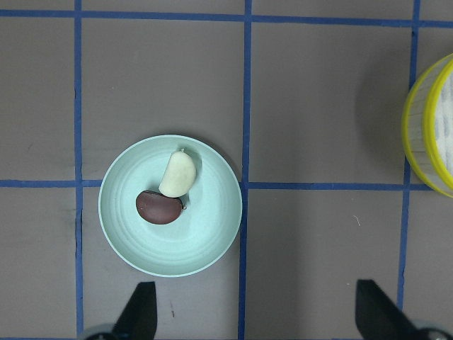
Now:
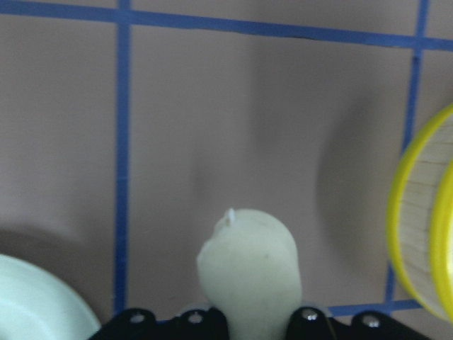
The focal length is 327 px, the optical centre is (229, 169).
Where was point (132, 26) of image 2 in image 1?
[252, 23]
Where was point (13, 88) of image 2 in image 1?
[197, 56]
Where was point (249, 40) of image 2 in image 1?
[314, 27]
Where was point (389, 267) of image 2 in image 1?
[405, 159]
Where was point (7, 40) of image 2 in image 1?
[195, 33]
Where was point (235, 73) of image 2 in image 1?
[307, 45]
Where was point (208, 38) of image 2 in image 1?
[292, 27]
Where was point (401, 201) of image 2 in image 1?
[408, 115]
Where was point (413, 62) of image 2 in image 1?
[412, 35]
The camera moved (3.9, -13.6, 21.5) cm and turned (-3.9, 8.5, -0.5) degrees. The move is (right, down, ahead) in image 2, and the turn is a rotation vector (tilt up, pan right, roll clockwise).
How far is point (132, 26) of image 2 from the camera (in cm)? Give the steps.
Match in image 1: (252, 23)
Lens distortion: small
With the camera's turn undone = (252, 23) rotated by (3.9, -8.5, 0.5) degrees = (205, -5)
Parallax in x = 205 - 132 = 73 px
Pixels from centre = 205 - 229 = -24 px
Depth = (focal length * move right - pixels from centre * move ahead) / parallax = (327 * 3.9 - (-24) * 21.5) / 73 = (1275.3 - (-516)) / 73 = 1791.3 / 73 = 24.5 cm
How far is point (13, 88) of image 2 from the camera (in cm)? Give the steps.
Match in image 1: (197, 56)
Lens distortion: small
With the camera's turn undone = (197, 56) rotated by (3.9, -8.5, 0.5) degrees = (146, 27)
Parallax in x = 146 - 13 = 133 px
Pixels from centre = 146 - 229 = -83 px
Depth = (focal length * move right - pixels from centre * move ahead) / parallax = (327 * 3.9 - (-83) * 21.5) / 133 = (1275.3 - (-1784.5)) / 133 = 3059.8 / 133 = 23.0 cm
